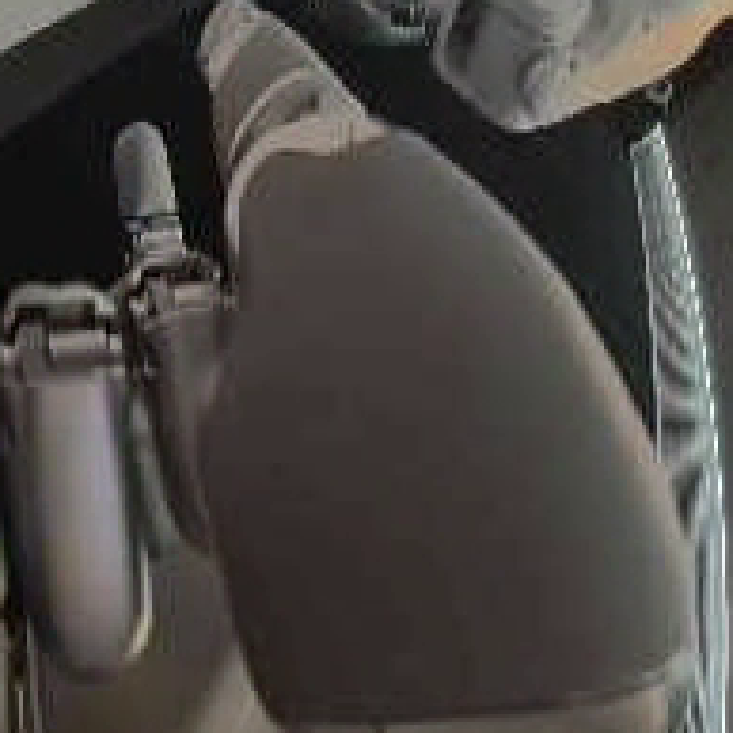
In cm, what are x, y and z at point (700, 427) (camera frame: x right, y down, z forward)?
(125.5, 23.1, 174.9)

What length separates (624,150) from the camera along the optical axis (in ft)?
9.17

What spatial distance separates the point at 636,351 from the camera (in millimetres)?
2003

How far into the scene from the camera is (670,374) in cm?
197.6

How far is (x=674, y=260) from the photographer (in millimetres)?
2242

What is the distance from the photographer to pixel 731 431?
64.70 inches

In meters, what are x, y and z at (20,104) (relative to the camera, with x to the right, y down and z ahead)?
(-0.231, -0.134, 0.270)

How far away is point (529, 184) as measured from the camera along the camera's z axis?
68.40 inches

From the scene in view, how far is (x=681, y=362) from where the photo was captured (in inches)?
77.15

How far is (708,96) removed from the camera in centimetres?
250.2

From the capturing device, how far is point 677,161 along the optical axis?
2.51 m
